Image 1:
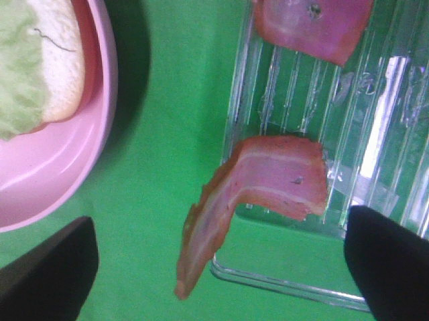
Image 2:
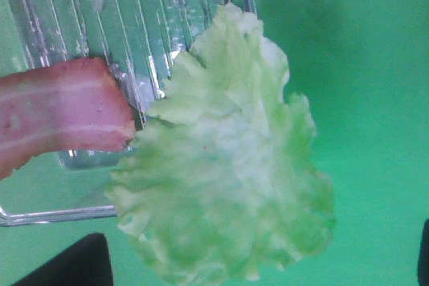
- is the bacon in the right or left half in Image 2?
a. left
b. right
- a. left
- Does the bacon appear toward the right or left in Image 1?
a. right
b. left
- a. right
